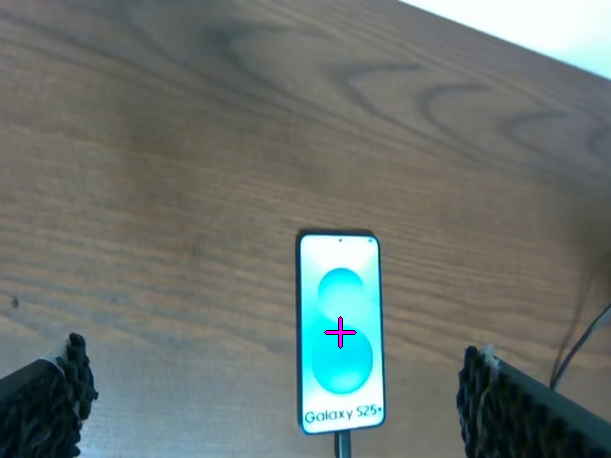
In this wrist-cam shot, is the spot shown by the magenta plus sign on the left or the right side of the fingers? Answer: right
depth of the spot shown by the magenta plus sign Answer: approx. 33.5 centimetres
